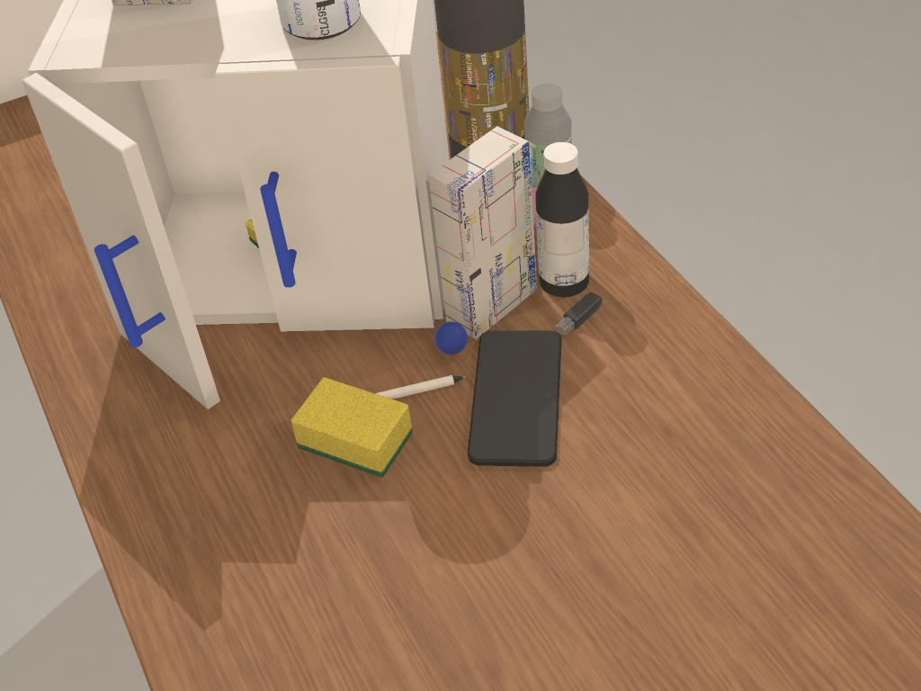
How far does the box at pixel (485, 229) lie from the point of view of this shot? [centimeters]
approximately 109.6 centimeters
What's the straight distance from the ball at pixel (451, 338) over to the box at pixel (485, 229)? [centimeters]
approximately 10.7 centimeters
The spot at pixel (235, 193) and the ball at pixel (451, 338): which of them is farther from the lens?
the spot at pixel (235, 193)
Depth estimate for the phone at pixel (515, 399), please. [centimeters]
approximately 110.3 centimeters
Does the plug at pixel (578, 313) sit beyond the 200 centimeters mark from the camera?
no
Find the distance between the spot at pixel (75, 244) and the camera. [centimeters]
approximately 131.5 centimeters
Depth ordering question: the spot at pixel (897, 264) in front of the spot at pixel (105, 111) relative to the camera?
no
